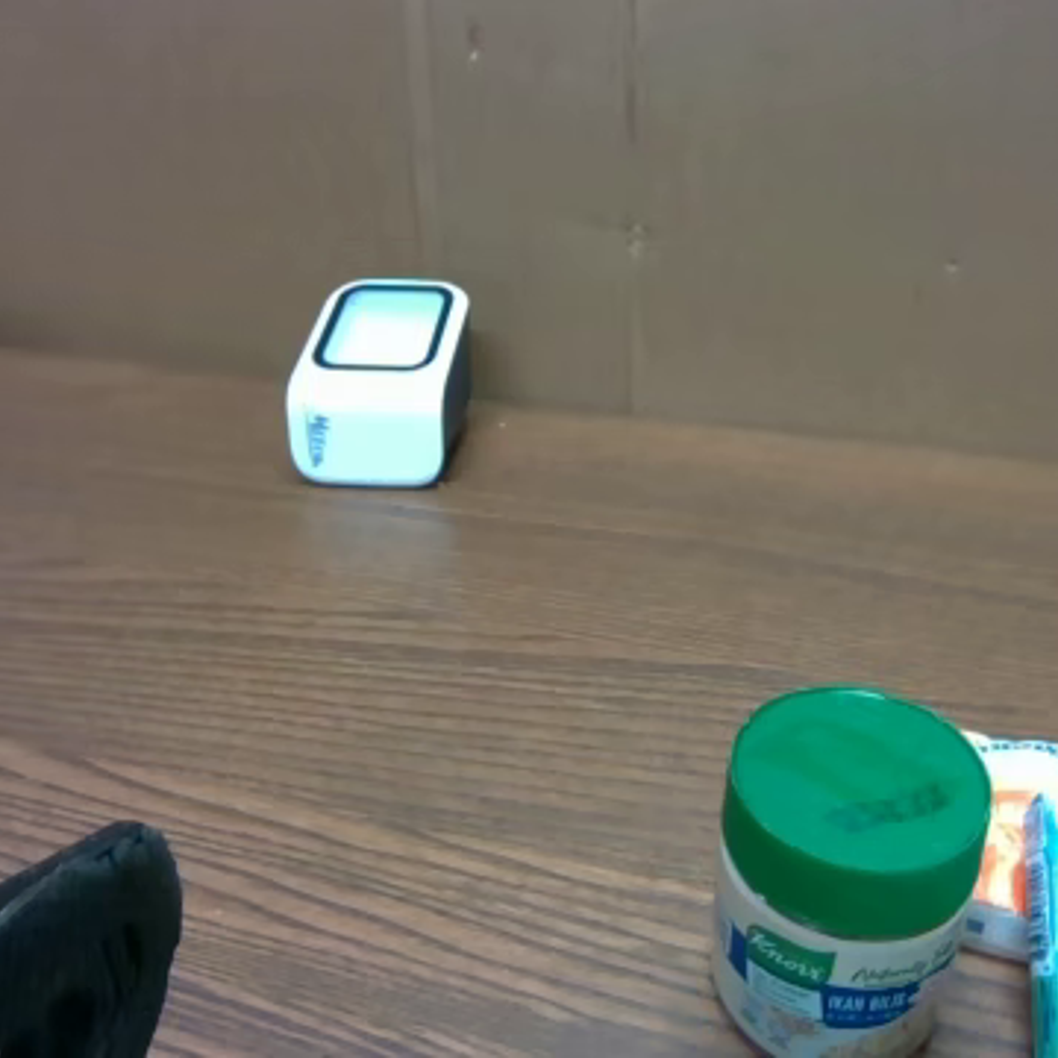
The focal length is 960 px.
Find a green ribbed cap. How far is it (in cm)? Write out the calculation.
Location: (856, 806)
Edges: (728, 794), (987, 831)
Apparent span = √((987 - 728)² + (831 - 794)²) = 262 px
Physical span ≈ 6.1 cm
Depth = focal length · physical span / apparent span = 960 · 6.1 / 262 = 22.4 cm
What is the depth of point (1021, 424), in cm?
58.1
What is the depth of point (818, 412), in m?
0.614
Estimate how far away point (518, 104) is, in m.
0.577
